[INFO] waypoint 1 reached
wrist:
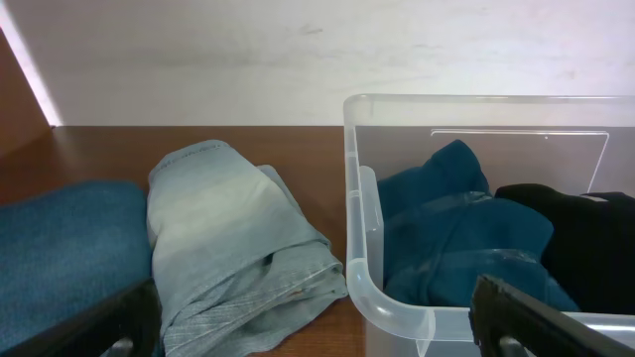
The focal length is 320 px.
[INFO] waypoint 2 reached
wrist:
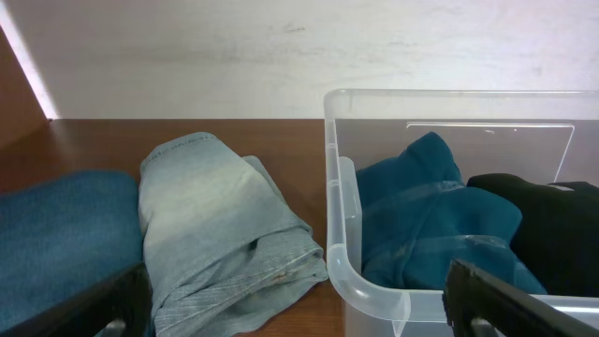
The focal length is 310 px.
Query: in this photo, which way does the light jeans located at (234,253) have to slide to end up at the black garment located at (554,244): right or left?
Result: Right.
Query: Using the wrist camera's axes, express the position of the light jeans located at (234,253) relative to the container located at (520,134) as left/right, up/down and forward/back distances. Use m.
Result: Left 0.318 metres; down 0.113 metres; back 0.096 metres.
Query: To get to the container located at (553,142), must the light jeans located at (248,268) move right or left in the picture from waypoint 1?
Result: Right.
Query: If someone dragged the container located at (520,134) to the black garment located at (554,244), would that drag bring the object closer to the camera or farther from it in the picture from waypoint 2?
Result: Closer.
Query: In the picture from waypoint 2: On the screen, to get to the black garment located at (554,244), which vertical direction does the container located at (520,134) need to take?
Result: Down.
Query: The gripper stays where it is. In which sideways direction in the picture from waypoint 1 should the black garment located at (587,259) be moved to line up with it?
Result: Left.
